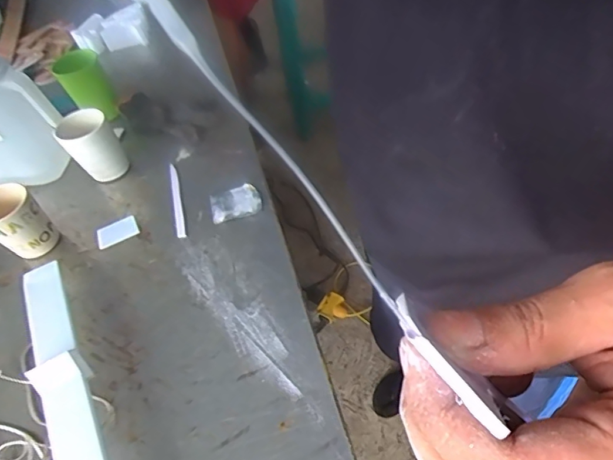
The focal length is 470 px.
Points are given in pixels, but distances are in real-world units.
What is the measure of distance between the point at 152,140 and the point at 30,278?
0.296 meters

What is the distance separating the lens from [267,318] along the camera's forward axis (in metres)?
0.574

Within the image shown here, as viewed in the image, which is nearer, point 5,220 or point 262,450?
point 262,450

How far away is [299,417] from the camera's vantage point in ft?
1.599

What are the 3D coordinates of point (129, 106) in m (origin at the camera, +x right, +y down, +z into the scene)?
(-0.303, -0.215, 0.883)

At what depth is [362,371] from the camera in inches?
51.16

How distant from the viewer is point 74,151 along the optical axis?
29.79 inches

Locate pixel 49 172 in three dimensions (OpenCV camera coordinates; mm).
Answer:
(-424, -95, 856)

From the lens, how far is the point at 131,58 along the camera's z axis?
102.3cm

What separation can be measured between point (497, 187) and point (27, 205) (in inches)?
25.11

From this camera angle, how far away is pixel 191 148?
0.807 m

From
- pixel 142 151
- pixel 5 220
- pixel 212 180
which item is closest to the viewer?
pixel 5 220

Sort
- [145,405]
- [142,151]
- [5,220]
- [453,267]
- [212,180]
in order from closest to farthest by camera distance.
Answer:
1. [453,267]
2. [145,405]
3. [5,220]
4. [212,180]
5. [142,151]

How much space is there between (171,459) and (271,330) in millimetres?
166

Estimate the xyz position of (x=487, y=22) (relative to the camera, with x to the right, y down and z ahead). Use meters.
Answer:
(0.088, -0.099, 0.221)

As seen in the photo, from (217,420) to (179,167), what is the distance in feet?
1.405

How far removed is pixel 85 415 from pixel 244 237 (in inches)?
10.88

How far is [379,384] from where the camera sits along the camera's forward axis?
1.266 meters

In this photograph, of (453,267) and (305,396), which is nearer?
(453,267)

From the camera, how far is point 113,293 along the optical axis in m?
0.650

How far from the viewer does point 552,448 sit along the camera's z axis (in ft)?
0.339

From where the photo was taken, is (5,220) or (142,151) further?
(142,151)

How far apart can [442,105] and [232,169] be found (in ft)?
1.720
